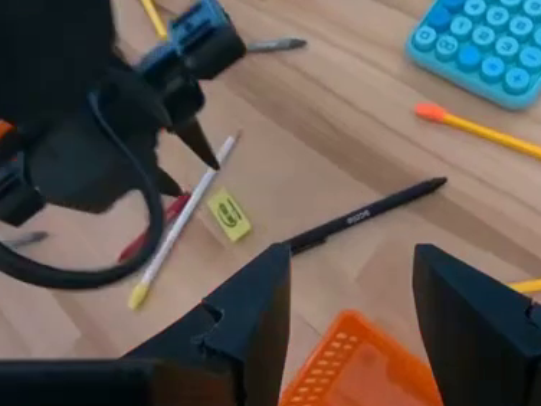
To bring the blue calculator to the middle of the view, should the image content be dragged right or left?
Answer: left
Sweeping left in the camera image, does the gripper travel toward or away from the blue calculator?
Answer: away from
